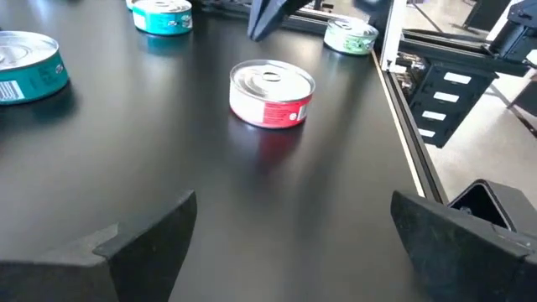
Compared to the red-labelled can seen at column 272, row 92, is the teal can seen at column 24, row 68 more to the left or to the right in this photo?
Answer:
Left
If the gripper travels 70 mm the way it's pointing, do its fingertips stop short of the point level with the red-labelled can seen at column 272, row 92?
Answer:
Yes
